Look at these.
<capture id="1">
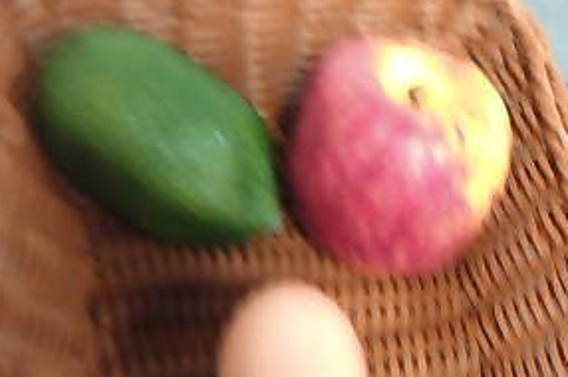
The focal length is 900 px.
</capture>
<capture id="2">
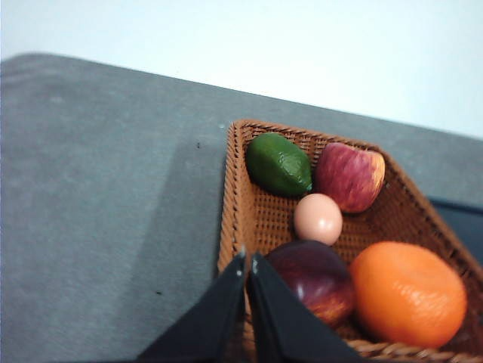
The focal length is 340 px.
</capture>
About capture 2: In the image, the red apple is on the right.
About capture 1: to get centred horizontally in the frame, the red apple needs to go left.
